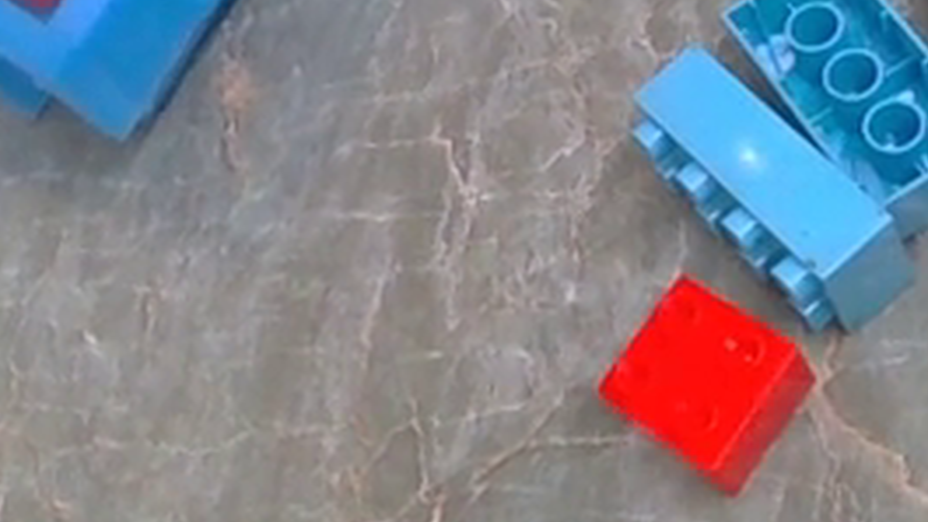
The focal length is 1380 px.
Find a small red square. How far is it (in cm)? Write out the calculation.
Location: (705, 376)
Edges: (639, 330), (778, 430)
Span in pixels = √((778 - 639)² + (430 - 330)²) = 171 px
Physical span ≈ 3.5 cm
Distance from the camera = focal length · physical span / span in pixels = 1380 · 3.5 / 171 = 28.2 cm
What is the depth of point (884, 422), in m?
0.28
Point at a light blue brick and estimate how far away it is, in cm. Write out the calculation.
Location: (761, 183)
Edges: (658, 72), (885, 307)
Span in pixels = √((885 - 658)² + (307 - 72)²) = 327 px
Physical span ≈ 7.0 cm
Distance from the camera = focal length · physical span / span in pixels = 1380 · 7.0 / 327 = 29.5 cm
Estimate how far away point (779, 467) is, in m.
0.29
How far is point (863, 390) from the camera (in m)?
0.29
